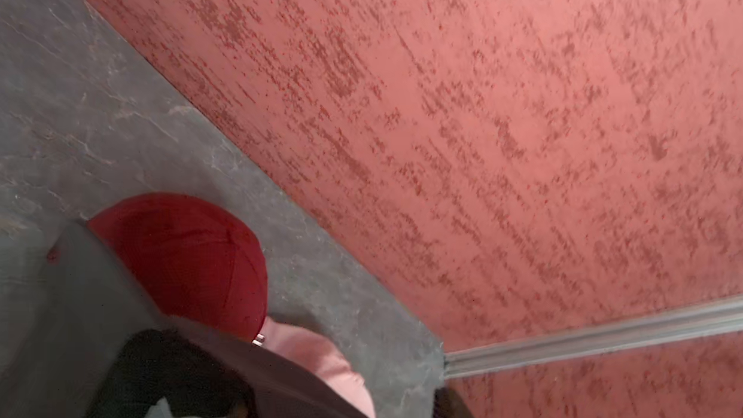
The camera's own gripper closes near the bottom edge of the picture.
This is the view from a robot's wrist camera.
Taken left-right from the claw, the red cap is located 5.4 in left.
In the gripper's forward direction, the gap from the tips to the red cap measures 8.5 in.
